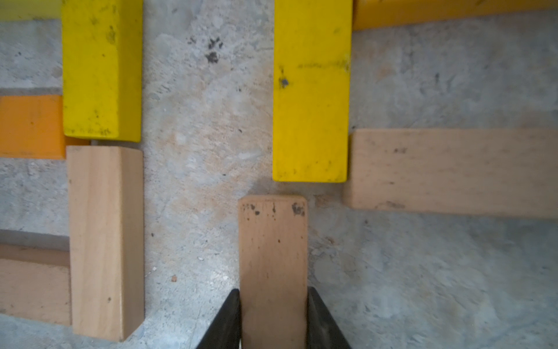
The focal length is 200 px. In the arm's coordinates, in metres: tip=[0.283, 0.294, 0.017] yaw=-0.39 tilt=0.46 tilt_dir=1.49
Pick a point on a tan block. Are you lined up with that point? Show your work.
Tan block: at (271, 242)
Spot straight below the gripper: (271, 296)
Offset right in the image ≈ 0.002 m
Offset up in the image ≈ 0.030 m
Image right, in the arm's axes = (cos(yaw), sin(yaw)) = (cos(-0.39), sin(-0.39)) = (0.925, -0.380)
Image up, in the arm's axes = (-sin(yaw), cos(yaw)) = (0.380, 0.925)
Move = offset right × image right + offset up × image up = 0.002 × (0.925, -0.380) + 0.030 × (0.380, 0.925) = (0.013, 0.027) m
Target = tip + move = (0.283, 0.294) + (0.013, 0.027) = (0.296, 0.321) m
Distance to move = √(0.013² + 0.027²) = 0.030 m
Lined up (within 0.02 m)? 0.030 ≥ 0.02, so no
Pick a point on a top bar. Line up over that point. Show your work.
Top bar: at (453, 12)
Spot straight below the gripper: (271, 296)
Offset right in the image ≈ 0.072 m
Offset up in the image ≈ 0.115 m
Image right, in the arm's axes = (cos(yaw), sin(yaw)) = (cos(-0.39), sin(-0.39)) = (0.925, -0.380)
Image up, in the arm's axes = (-sin(yaw), cos(yaw)) = (0.380, 0.925)
Move = offset right × image right + offset up × image up = 0.072 × (0.925, -0.380) + 0.115 × (0.380, 0.925) = (0.110, 0.079) m
Target = tip + move = (0.283, 0.294) + (0.110, 0.079) = (0.393, 0.373) m
Distance to move = √(0.110² + 0.079²) = 0.135 m
Lined up to begin with (within 0.02 m)? 0.135 ≥ 0.02, so no
